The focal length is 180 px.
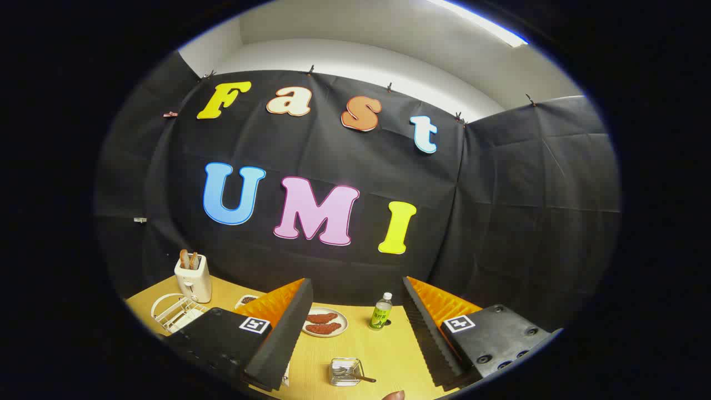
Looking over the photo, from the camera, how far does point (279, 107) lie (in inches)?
28.79

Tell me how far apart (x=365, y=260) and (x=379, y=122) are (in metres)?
0.817

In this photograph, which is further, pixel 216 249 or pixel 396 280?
pixel 396 280

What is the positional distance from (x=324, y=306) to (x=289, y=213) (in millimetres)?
495

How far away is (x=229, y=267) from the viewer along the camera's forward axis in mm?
671

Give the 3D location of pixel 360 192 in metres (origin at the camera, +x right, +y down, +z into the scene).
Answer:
(0.005, -0.079, 0.840)

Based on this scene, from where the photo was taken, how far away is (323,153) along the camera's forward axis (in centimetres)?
79.2

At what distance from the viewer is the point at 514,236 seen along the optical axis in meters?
0.624

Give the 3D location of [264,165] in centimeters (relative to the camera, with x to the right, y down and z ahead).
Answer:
(-43.0, -21.4, 72.1)

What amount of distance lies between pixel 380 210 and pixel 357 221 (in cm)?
12.6

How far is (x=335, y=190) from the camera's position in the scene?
80.7cm

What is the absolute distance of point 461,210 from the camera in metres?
0.947

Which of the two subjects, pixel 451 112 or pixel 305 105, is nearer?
pixel 305 105

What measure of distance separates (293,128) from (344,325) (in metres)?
0.989

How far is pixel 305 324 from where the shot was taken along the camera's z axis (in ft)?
1.655

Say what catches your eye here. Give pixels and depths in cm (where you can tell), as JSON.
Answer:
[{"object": "white toaster", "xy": [193, 279]}, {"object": "green bottle", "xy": [381, 312], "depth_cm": 52.7}, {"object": "small clear basket", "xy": [345, 371]}, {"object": "yellow table", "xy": [383, 355]}, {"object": "small dish", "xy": [245, 300]}, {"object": "white wire dish rack", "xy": [176, 314]}]

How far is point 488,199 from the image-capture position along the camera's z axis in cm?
80.1

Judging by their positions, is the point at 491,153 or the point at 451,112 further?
the point at 451,112
